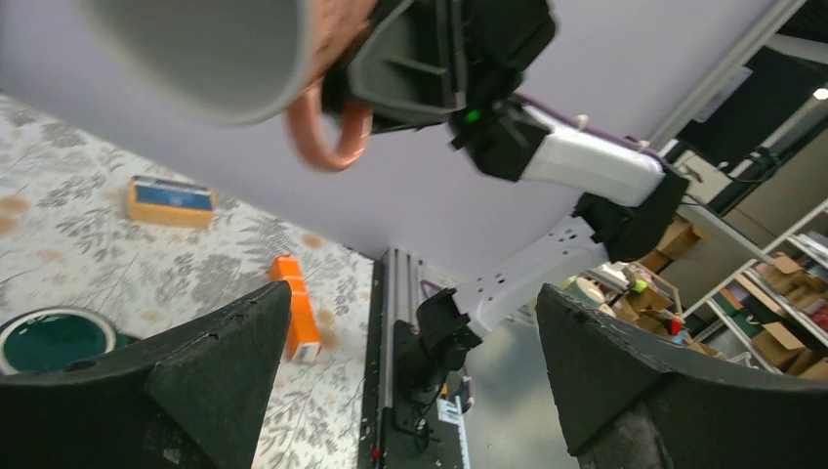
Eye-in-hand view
- Which way, left or right, would I slide the gripper in a photo edit to move it away from the mug seen at (x=231, y=59)? Answer in JSON.
- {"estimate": "right"}
- Would turning the camera to the right make the mug seen at (x=231, y=59) drift toward the edge of the frame? Answer in JSON.
- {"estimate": "yes"}
